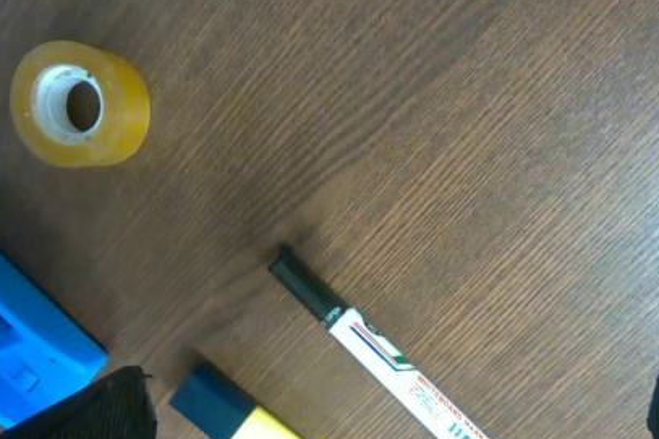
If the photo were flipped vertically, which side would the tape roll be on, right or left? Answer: Left.
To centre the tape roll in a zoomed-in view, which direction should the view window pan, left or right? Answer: Left.
